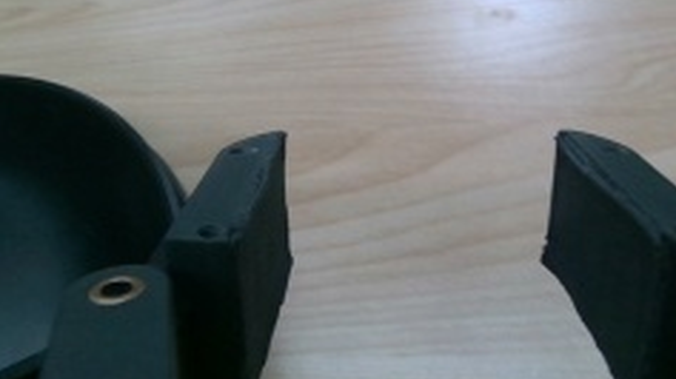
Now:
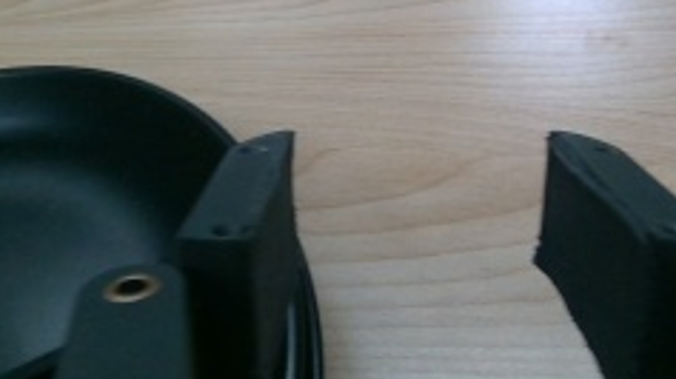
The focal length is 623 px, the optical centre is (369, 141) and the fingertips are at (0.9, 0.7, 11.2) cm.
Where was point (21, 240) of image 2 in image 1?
out of view
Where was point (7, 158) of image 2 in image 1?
out of view
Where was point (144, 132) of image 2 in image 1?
[51, 131]
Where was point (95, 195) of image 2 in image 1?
[11, 195]
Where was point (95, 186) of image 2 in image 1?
[10, 187]
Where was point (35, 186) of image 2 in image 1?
out of view
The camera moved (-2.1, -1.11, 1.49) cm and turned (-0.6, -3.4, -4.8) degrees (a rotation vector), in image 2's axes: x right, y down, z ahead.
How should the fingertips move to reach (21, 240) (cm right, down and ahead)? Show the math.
Match in image 1: out of view, so can't triangulate
Depth by eye ≈ 19.4 cm
Right of the camera ≈ -11.0 cm
Down from the camera ≈ 3.1 cm
Offset = (right, down, depth) - fingertips = (-11.0, 3.1, 19.4) - (0.9, 0.7, 11.2) = (-11.9, 2.4, 8.2) cm
If I closed now, would that point be between the fingertips? no
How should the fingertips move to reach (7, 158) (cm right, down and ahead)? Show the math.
Match in image 1: out of view, so can't triangulate
Depth by eye ≈ 20.8 cm
Right of the camera = (x - centre x) * depth / focal length = (7 - 369) * 20.8 / 623 = -12.1 cm
Down from the camera = (y - centre y) * depth / focal length = (158 - 141) * 20.8 / 623 = 0.6 cm
Offset = (right, down, depth) - fingertips = (-12.1, 0.6, 20.8) - (0.9, 0.7, 11.2) = (-13.0, -0.1, 9.6) cm
If I closed now, would that point be between the fingertips? no
